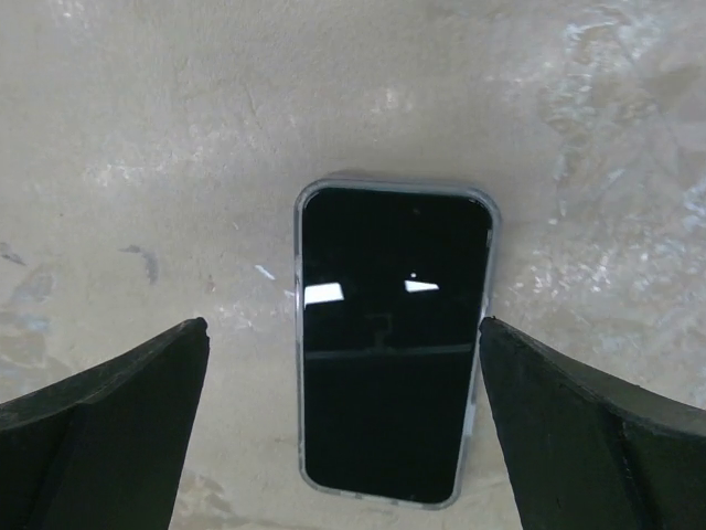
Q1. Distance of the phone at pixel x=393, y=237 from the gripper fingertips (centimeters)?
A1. around 5.2 centimeters

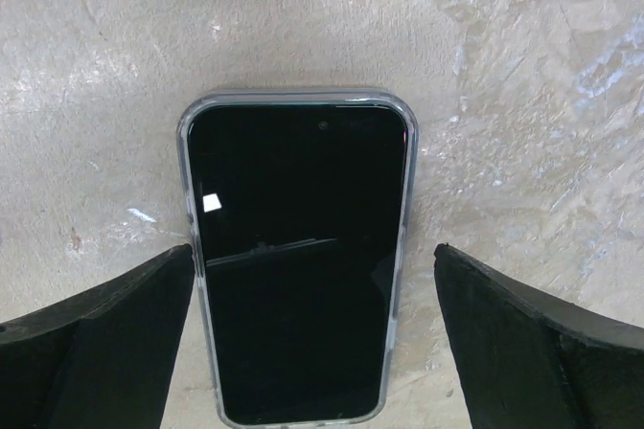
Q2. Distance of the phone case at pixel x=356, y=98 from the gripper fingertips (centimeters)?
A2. around 6.4 centimeters

